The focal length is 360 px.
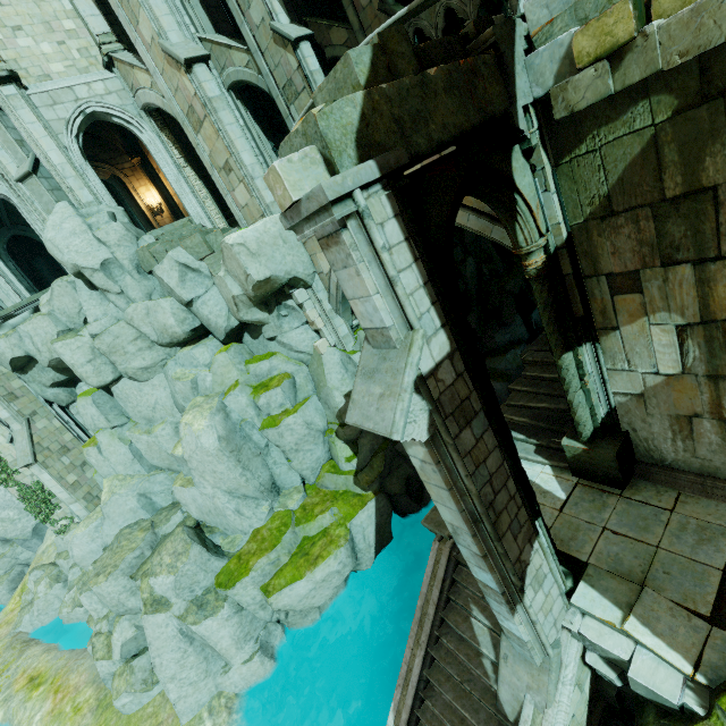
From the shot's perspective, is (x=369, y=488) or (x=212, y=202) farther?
(x=212, y=202)

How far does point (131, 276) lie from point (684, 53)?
1627 cm

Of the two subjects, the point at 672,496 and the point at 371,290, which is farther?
the point at 672,496

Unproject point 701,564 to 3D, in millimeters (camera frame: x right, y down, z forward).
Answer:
(5218, 3103, 5594)

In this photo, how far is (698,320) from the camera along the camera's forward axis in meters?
5.22

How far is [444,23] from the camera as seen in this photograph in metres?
6.32

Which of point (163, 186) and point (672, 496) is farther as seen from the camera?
point (163, 186)

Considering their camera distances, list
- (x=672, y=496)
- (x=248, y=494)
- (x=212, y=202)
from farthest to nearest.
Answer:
1. (x=212, y=202)
2. (x=248, y=494)
3. (x=672, y=496)

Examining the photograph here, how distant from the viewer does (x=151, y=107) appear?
48.1 ft

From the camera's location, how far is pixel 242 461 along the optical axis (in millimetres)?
14125

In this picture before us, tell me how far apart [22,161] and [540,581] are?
20539 mm

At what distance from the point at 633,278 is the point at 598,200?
131 centimetres

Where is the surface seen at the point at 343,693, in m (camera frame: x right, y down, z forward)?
(-0.63, 10.55, 11.58)

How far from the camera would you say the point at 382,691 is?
36.3 ft

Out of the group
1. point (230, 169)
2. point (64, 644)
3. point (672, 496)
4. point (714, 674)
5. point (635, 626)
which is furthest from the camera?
point (64, 644)

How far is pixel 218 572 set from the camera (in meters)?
13.1

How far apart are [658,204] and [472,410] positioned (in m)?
3.73

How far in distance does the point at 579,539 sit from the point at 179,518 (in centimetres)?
1558

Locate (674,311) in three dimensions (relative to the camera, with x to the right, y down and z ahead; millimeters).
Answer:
(4604, -763, 5367)

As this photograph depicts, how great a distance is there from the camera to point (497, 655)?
662 centimetres

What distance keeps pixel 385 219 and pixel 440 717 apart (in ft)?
30.3

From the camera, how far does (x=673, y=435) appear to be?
648 cm

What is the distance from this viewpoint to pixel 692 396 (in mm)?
5875
